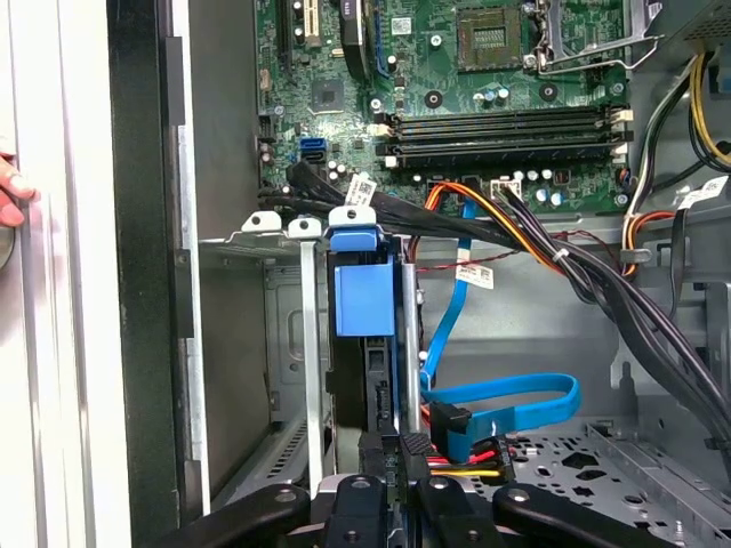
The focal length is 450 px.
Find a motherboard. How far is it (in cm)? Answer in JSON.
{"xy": [415, 94], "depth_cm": 30.5}
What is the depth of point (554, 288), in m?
0.316
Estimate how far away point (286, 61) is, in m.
0.311
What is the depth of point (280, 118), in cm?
31.2
